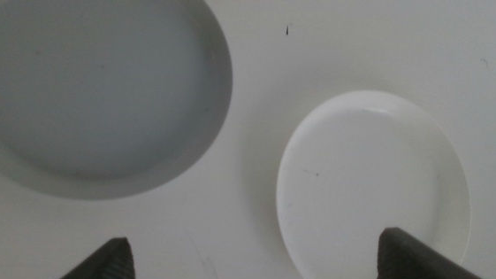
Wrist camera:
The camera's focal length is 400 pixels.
Query: Is the grey-blue bowl @ [96, 89] at a distance of less than 400 millimetres from the tips of the gripper fingers?
a: No
b: Yes
Result: b
Query: do i go right to grab the white bowl @ [374, 199]?
a: Yes
b: No
Result: a
